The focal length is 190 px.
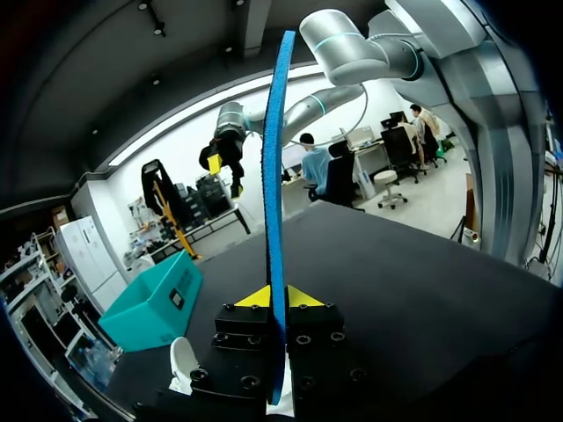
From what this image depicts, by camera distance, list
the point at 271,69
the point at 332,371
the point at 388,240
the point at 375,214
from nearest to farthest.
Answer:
the point at 332,371
the point at 388,240
the point at 375,214
the point at 271,69

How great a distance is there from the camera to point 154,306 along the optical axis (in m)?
0.329

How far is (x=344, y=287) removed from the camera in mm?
345

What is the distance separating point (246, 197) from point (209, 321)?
2.755m

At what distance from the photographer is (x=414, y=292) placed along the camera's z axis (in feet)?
0.774

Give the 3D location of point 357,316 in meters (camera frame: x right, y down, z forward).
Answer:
(0.131, 0.171, 0.261)

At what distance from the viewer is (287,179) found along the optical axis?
9.202 feet

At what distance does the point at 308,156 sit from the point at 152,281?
2169 millimetres

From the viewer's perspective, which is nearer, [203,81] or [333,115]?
[203,81]

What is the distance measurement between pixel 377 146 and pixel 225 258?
3.305 meters

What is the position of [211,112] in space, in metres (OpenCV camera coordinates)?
(-1.217, -1.843, 2.779)

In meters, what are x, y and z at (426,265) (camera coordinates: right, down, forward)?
(0.284, 0.096, 0.270)

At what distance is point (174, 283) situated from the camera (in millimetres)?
471

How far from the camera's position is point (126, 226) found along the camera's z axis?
108.31 inches

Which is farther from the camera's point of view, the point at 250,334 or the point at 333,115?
the point at 333,115

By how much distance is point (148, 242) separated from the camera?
8.791 ft

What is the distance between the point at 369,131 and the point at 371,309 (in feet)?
13.205

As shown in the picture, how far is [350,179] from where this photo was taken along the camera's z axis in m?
2.146

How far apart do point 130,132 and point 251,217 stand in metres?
2.726

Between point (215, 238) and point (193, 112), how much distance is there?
224.3 centimetres

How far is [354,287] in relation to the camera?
1.090 feet

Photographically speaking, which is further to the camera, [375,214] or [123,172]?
[123,172]

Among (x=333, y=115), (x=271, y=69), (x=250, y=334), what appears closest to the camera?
(x=250, y=334)
